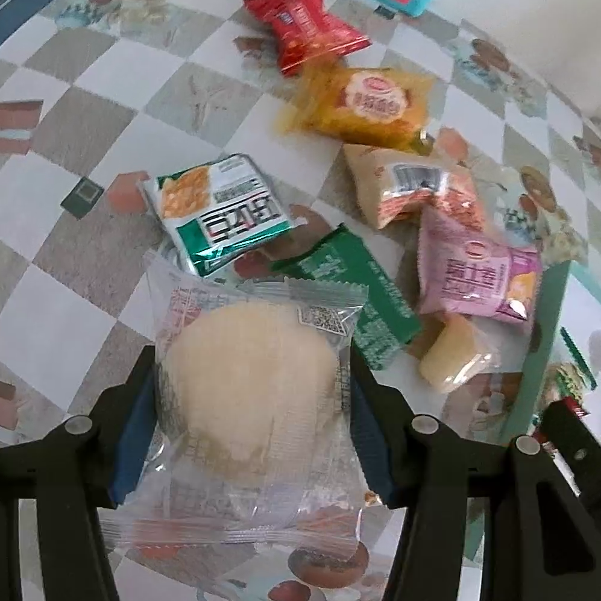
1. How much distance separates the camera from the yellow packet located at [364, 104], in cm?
20.8 centimetres
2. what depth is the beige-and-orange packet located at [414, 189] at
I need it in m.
0.194 metres
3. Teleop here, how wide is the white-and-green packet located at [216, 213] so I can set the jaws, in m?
0.060 metres
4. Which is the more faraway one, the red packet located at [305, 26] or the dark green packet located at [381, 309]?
the red packet
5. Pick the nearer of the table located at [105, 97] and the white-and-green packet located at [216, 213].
the white-and-green packet
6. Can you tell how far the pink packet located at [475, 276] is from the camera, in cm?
18.8 centimetres
